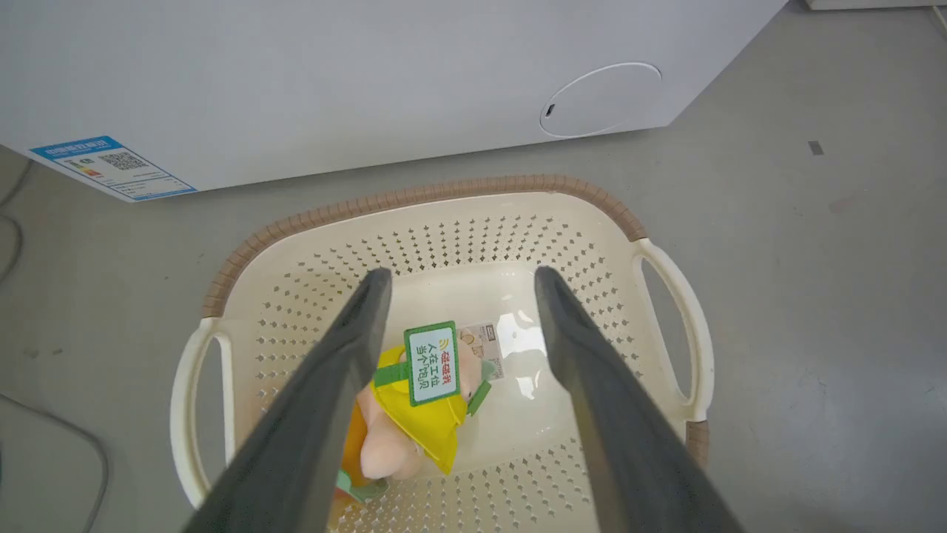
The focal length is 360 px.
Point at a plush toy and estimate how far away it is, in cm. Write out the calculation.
Pixel: (412, 435)
Edges: (360, 455), (488, 383)
Size in the image = √((488 − 360)² + (455 − 383)²) = 147 px
Physical size ≈ 10.5 cm
Depth = focal length × physical size / size in the image = 360 × 10.5 / 147 = 25.7 cm
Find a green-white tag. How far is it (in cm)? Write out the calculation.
Pixel: (429, 339)
Edges: (429, 325), (436, 399)
Size in the image = √((436 − 429)² + (399 − 325)²) = 74 px
Physical size ≈ 5.0 cm
Depth = focal length × physical size / size in the image = 360 × 5.0 / 74 = 24.3 cm
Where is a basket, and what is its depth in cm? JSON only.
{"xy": [462, 235], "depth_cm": 30.5}
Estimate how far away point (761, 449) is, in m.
0.36
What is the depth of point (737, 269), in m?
0.41
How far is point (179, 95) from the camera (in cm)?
24.9
